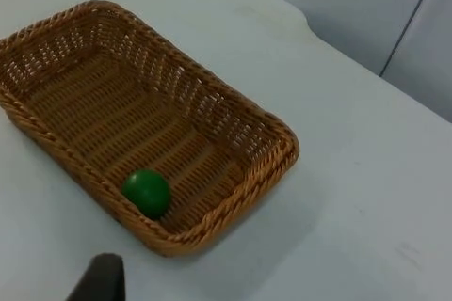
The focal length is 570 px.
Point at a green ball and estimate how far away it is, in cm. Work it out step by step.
Position in the image: (145, 188)
Edge pixels: (131, 174), (167, 208)
Size in the image = sqrt((167 - 131)**2 + (208 - 174)**2) = 50 px
Physical size ~ 4.3 cm
Distance from the camera = focal length * physical size / size in the image = 570 * 4.3 / 50 = 49.0 cm
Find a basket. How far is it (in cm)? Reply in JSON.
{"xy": [116, 103], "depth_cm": 61.7}
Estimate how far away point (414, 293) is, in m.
0.509
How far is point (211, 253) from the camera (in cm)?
51.6
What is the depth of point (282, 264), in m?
0.515
